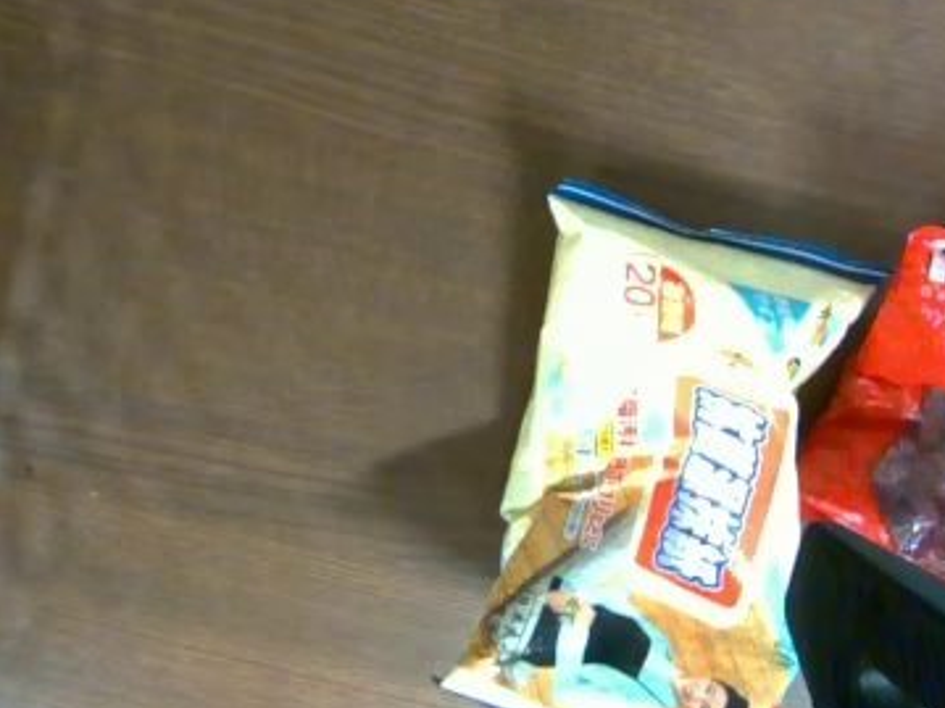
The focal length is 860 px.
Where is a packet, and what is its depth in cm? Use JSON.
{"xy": [627, 648], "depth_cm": 31.3}
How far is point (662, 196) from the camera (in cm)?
35.0
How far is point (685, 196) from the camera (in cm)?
35.0
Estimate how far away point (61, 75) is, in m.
0.349
